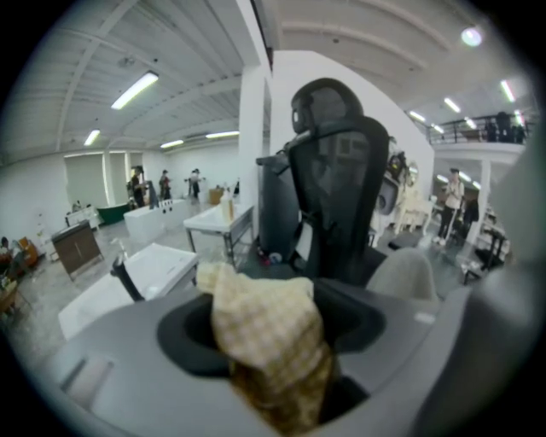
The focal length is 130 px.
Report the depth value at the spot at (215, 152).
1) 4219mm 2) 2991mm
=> 1)
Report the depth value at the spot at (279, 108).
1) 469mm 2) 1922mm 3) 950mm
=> 2)
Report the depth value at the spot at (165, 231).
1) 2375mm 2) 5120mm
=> 1)
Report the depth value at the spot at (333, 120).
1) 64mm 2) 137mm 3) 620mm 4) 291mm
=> 4)
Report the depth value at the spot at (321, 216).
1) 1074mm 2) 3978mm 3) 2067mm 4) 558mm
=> 4)
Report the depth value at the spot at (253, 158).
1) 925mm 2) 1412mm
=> 2)
